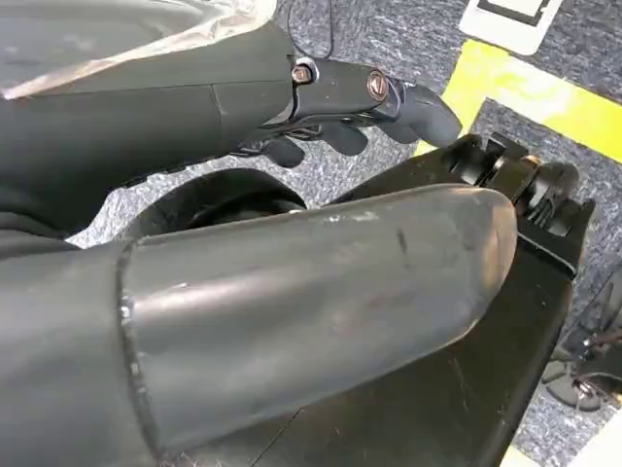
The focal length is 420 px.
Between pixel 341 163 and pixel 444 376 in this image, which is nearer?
pixel 444 376

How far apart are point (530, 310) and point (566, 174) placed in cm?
11.6

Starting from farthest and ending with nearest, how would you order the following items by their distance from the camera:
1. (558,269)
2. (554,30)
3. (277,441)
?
(554,30) → (558,269) → (277,441)

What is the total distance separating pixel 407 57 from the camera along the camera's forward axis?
641mm

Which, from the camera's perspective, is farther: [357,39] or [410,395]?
[357,39]

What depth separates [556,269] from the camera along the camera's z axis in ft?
0.525

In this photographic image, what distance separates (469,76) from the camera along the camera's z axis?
0.597 m

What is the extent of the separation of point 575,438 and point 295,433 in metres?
0.671

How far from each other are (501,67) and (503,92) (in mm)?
36

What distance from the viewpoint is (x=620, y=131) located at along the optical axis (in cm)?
50.7

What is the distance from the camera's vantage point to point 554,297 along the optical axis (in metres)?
0.147

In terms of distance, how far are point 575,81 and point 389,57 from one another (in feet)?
0.906

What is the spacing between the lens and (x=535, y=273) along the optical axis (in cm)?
15.5

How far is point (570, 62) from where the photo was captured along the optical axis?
529 mm

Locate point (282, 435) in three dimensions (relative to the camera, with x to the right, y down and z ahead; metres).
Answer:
(-0.007, 0.050, 0.103)

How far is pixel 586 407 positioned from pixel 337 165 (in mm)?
531

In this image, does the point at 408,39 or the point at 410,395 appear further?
the point at 408,39

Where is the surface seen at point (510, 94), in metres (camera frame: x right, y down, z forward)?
(0.287, -0.199, 0.571)

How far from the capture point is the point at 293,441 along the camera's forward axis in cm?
10.2

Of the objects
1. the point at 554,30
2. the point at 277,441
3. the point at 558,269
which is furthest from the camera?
the point at 554,30

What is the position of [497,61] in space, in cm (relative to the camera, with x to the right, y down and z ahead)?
(26.9, -24.9, 57.6)

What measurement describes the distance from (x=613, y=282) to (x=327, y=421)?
57.8 centimetres

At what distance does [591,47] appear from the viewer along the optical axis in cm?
51.5
